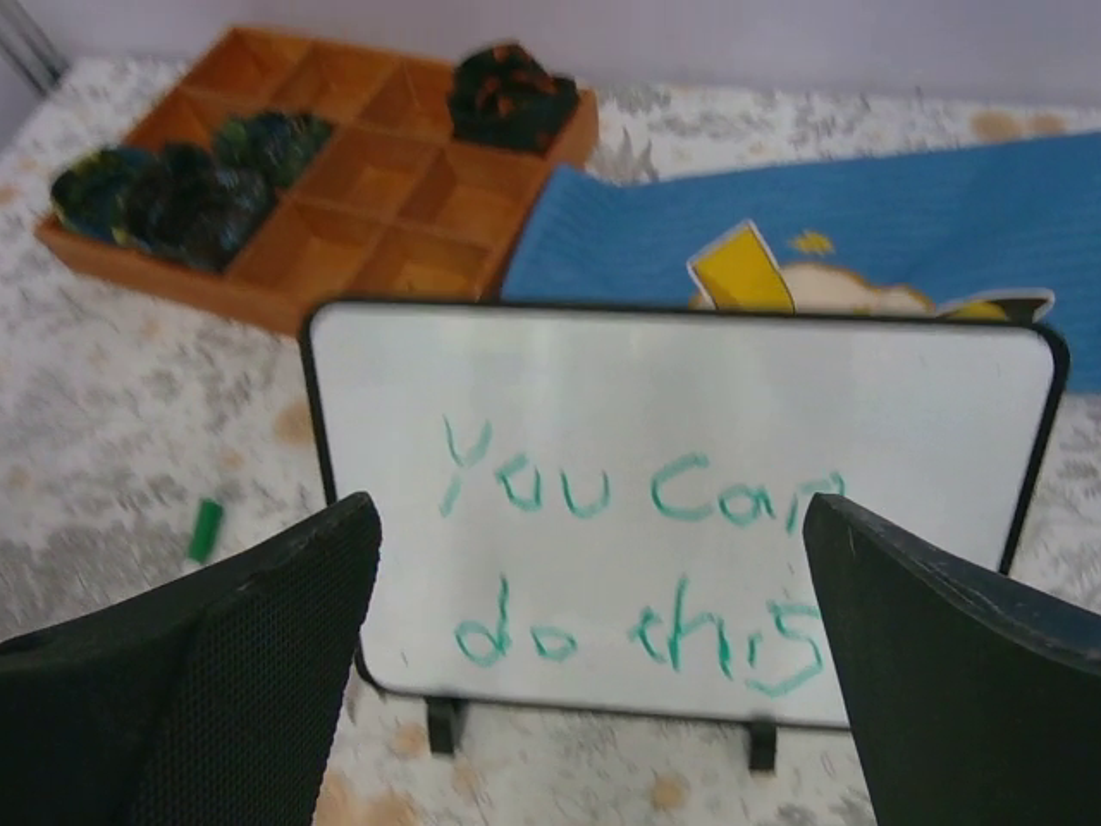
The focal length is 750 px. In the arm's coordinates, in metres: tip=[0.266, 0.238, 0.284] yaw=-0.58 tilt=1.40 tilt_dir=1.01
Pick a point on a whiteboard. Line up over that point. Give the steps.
Whiteboard: pixel (589, 451)
Going straight down, the gripper lands at: (637, 716)
Gap right in the image ≈ -0.014 m
Gap up in the image ≈ 0.085 m
Image right, in the arm's axes = (cos(yaw), sin(yaw)) = (cos(-0.58), sin(-0.58)) = (0.836, -0.548)
Image up, in the arm's axes = (-sin(yaw), cos(yaw)) = (0.548, 0.836)
Move = gap right * image right + gap up * image up = -0.014 * (0.836, -0.548) + 0.085 * (0.548, 0.836) = (0.035, 0.079) m
Goal = tip + move = (0.266, 0.238) + (0.035, 0.079) = (0.301, 0.317) m
Length of the move = sqrt(0.035^2 + 0.079^2) = 0.086 m
Lined up before the move (within 0.02 m)? 0.086 >= 0.02, so no
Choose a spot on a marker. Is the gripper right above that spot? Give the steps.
Marker: pixel (209, 515)
Going straight down, the gripper lands at: (637, 716)
Gap right in the image ≈ -0.264 m
Gap up in the image ≈ 0.121 m
Image right, in the arm's axes = (cos(yaw), sin(yaw)) = (cos(-0.58), sin(-0.58)) = (0.836, -0.548)
Image up, in the arm's axes = (-sin(yaw), cos(yaw)) = (0.548, 0.836)
Move = gap right * image right + gap up * image up = -0.264 * (0.836, -0.548) + 0.121 * (0.548, 0.836) = (-0.154, 0.246) m
Goal = tip + move = (0.266, 0.238) + (-0.154, 0.246) = (0.112, 0.484) m
Length of the move = sqrt((-0.154)^2 + 0.246^2) = 0.290 m
Lined up (within 0.02 m)? 0.290 >= 0.02, so no
